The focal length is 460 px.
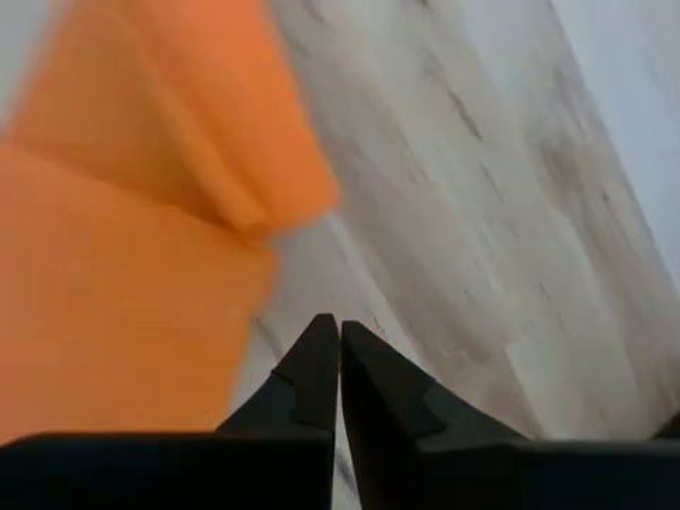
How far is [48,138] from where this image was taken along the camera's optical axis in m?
0.139

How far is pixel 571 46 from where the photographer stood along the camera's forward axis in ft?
0.715

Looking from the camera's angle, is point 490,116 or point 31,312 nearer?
point 31,312

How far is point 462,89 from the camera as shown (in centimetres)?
19.8

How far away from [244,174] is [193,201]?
20 millimetres

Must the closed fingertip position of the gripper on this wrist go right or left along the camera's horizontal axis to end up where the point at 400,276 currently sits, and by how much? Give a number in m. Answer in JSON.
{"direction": "right", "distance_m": 0.024}

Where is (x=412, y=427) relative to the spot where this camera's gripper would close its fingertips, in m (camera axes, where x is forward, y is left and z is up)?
(-0.048, -0.009, -0.004)

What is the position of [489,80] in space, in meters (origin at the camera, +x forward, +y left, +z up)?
(0.203, -0.063, 0.075)

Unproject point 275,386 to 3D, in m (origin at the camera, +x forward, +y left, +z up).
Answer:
(0.069, 0.010, -0.020)

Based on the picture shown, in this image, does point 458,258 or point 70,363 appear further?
point 458,258

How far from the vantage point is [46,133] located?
0.139m

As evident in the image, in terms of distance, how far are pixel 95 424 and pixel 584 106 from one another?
0.243 m

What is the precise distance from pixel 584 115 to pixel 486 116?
0.054m

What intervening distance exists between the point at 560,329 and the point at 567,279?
23 mm

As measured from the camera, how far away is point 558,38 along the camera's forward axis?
0.215 m

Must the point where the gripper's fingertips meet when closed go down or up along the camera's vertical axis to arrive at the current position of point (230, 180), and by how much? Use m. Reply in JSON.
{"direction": "up", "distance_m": 0.043}

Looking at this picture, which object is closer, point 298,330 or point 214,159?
point 214,159

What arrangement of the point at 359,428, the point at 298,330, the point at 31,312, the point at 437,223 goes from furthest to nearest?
the point at 437,223 → the point at 298,330 → the point at 31,312 → the point at 359,428

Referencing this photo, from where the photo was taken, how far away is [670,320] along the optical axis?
0.247 meters

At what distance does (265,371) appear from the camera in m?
0.171

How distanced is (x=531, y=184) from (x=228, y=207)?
13.9 centimetres

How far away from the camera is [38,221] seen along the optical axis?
0.136 meters

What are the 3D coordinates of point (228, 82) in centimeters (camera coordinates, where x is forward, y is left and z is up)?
(14.0, 3.5, 5.3)

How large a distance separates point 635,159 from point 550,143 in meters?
0.052

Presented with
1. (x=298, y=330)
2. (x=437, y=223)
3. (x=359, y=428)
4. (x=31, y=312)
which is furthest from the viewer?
(x=437, y=223)

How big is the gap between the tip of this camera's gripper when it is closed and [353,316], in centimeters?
7.4

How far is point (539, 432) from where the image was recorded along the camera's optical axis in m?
0.219
